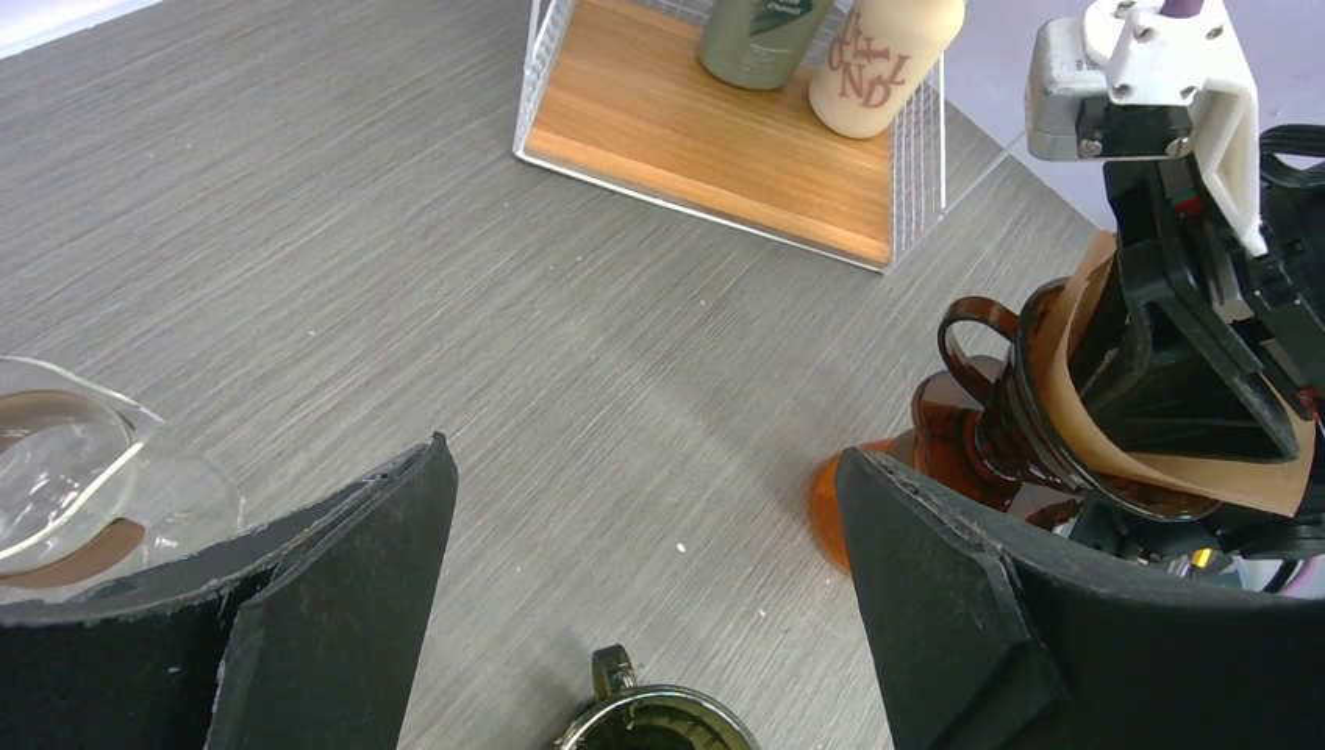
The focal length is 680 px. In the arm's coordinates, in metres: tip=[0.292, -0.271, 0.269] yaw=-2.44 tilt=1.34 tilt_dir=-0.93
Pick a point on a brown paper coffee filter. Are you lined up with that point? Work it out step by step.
Brown paper coffee filter: pixel (1253, 485)
Spot straight below the gripper: (538, 611)
Offset right in the picture ≈ 0.225 m
Offset up in the picture ≈ 0.020 m
Picture right, in the arm's axes = (cos(yaw), sin(yaw)) = (cos(-2.44), sin(-2.44)) = (-0.764, -0.645)
Picture up, in the arm's axes = (-sin(yaw), cos(yaw)) = (0.645, -0.764)
Move = offset right × picture right + offset up × picture up = 0.225 × (-0.764, -0.645) + 0.020 × (0.645, -0.764) = (-0.159, -0.160) m
New position = tip + move = (0.292, -0.271) + (-0.159, -0.160) = (0.133, -0.431) m
Distance to move = √((-0.159)² + (-0.160)²) = 0.226 m
Lined up (within 0.02 m)? 0.226 ≥ 0.02, so no
